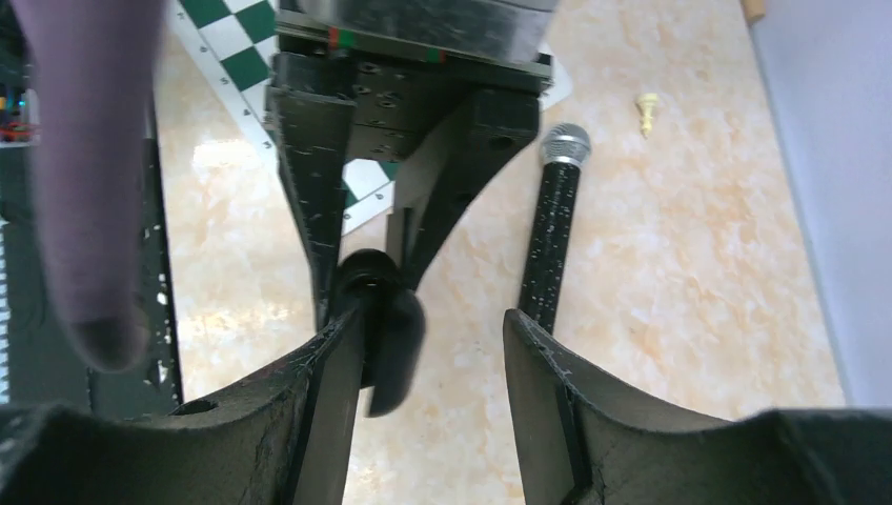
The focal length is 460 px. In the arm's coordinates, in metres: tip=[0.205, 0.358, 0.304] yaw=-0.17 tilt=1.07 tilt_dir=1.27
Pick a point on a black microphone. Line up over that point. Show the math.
Black microphone: at (565, 152)
Where the gripper would land: (424, 320)
Offset right in the picture ≈ 0.187 m
Offset up in the picture ≈ 0.177 m
Picture right, in the arm's axes = (cos(yaw), sin(yaw)) = (cos(-0.17), sin(-0.17)) = (0.986, -0.169)
Picture up, in the arm's axes = (-sin(yaw), cos(yaw)) = (0.169, 0.986)
Move = offset right × picture right + offset up × picture up = 0.187 × (0.986, -0.169) + 0.177 × (0.169, 0.986) = (0.214, 0.143) m
New position = tip + move = (0.205, 0.358) + (0.214, 0.143) = (0.419, 0.501) m
Length of the move = √(0.214² + 0.143²) = 0.257 m
Lined up before the move (within 0.02 m)? 0.257 ≥ 0.02, so no
